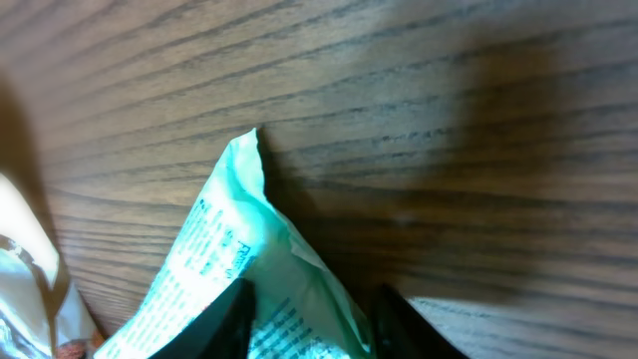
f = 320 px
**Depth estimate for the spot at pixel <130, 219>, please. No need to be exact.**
Roughly 0.14 meters

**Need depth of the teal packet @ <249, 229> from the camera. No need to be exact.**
Roughly 0.09 meters

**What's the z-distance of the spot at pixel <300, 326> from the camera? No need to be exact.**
Roughly 0.09 meters

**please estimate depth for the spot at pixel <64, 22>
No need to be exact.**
Roughly 0.11 meters

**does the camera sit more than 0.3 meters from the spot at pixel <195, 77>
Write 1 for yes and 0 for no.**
0

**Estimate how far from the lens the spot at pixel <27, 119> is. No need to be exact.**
Roughly 0.14 meters

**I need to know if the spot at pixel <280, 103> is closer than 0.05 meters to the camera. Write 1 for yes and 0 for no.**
0

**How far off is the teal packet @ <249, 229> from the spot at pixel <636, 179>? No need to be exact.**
Roughly 0.09 meters

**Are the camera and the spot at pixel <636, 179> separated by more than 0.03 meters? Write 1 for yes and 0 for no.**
1

